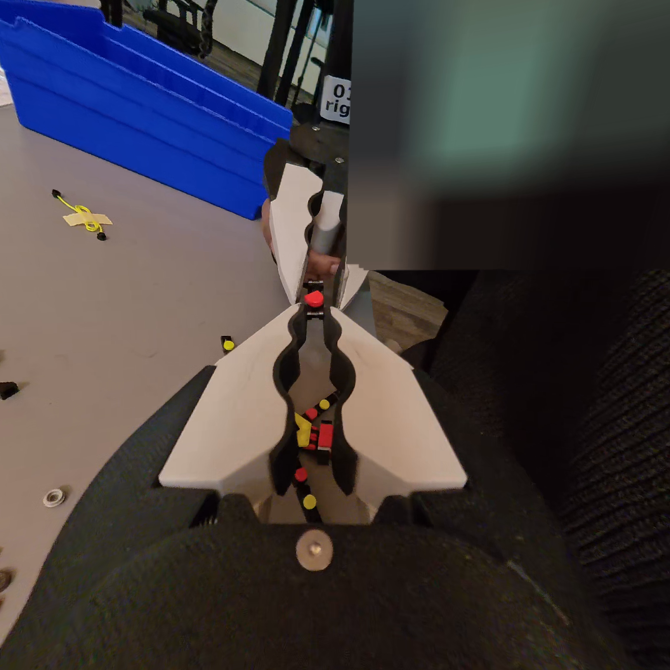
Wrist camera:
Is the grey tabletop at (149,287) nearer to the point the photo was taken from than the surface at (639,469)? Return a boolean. False
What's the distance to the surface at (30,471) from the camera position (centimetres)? 14.7 cm.
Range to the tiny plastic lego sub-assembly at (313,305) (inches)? 5.6 in.
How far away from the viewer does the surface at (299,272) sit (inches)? 6.0 in.
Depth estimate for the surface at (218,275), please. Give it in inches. 12.2 in.
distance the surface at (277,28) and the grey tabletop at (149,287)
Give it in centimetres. 153.7 cm.
